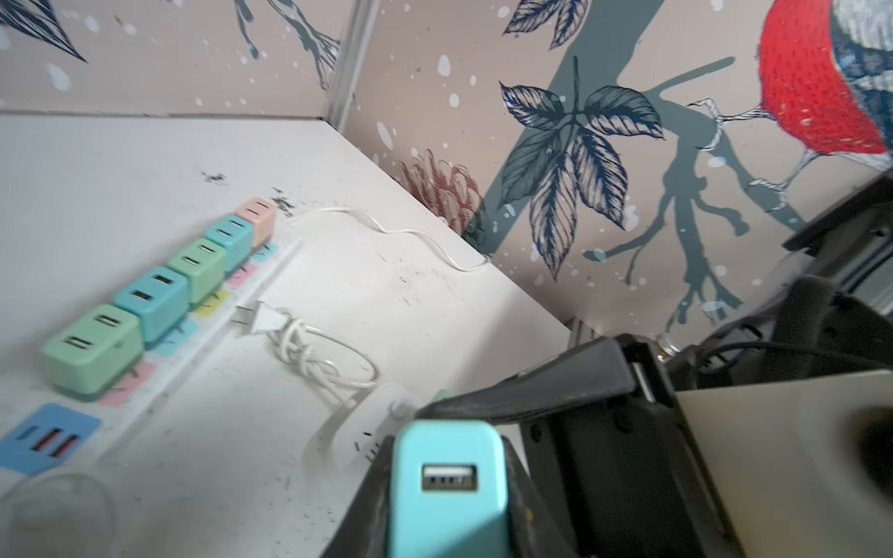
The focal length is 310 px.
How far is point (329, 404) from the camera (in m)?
0.310
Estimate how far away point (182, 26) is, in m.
0.469
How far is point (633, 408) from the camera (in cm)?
11.8
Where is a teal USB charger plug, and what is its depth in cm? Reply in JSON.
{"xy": [448, 473], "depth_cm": 7.0}
